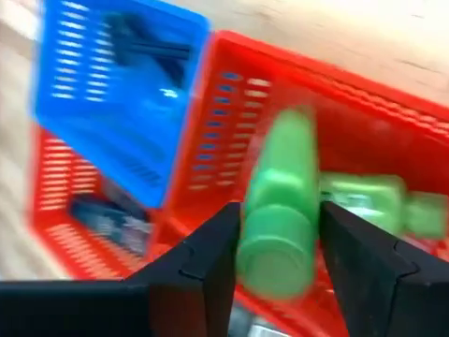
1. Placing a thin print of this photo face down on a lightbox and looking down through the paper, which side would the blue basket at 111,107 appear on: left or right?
Right.
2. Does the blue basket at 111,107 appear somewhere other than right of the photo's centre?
Yes.
